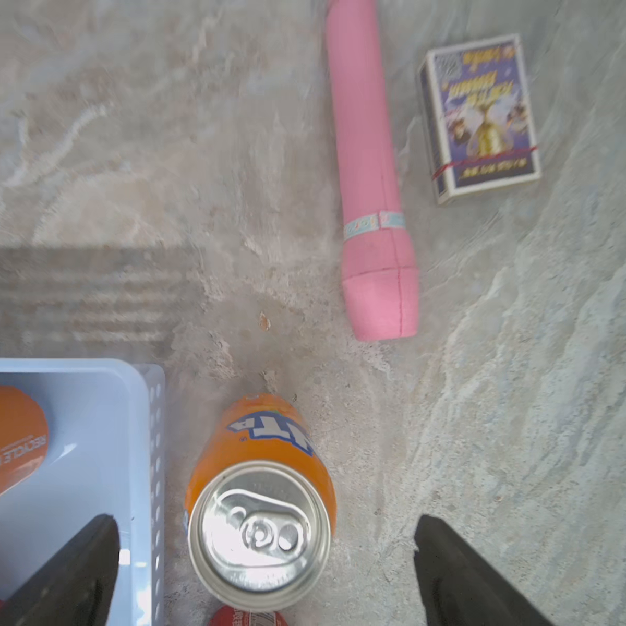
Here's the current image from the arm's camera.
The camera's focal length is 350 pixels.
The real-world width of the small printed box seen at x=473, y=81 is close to 6.5cm.
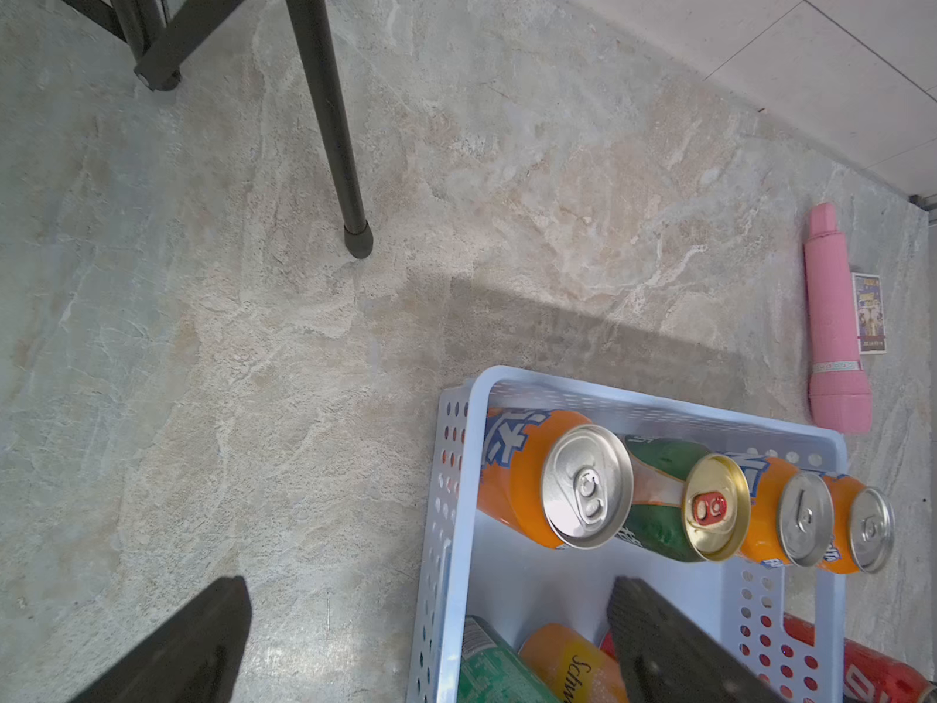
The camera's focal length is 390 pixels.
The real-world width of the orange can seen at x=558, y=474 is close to 7.3cm.
